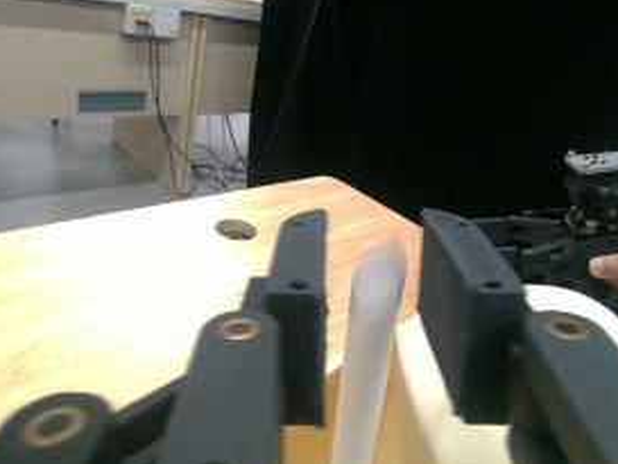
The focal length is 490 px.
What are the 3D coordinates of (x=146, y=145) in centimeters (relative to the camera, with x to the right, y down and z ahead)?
(-63.3, -33.6, 192.5)

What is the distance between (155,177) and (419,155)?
1.057 metres

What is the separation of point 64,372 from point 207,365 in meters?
0.348

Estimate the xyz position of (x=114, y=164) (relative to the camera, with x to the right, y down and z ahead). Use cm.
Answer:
(-77.2, -27.1, 196.7)

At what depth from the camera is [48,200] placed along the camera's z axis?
64.27 inches

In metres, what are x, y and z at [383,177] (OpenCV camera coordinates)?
(0.231, -0.168, 1.509)

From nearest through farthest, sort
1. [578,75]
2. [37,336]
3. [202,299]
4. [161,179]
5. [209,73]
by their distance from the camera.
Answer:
[37,336] → [202,299] → [578,75] → [209,73] → [161,179]

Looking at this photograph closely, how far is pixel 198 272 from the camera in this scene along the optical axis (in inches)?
19.50

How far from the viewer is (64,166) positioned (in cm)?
185.1

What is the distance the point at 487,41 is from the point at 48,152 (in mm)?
1630

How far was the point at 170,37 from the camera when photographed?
152.3cm

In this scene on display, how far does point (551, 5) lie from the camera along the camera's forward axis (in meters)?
1.074

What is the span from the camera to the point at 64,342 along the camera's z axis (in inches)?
14.98

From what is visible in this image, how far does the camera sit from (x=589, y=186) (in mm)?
398

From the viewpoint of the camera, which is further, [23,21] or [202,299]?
[23,21]

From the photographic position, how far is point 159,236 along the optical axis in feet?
1.763

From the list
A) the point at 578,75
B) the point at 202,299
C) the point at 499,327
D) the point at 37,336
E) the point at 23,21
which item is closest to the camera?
the point at 499,327

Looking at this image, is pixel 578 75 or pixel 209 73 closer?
pixel 578 75

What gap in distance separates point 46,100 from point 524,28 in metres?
1.278

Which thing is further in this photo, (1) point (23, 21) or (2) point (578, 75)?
(1) point (23, 21)

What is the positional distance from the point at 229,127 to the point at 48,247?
1.650 m

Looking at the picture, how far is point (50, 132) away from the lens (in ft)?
6.831

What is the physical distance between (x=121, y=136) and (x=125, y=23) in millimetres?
739
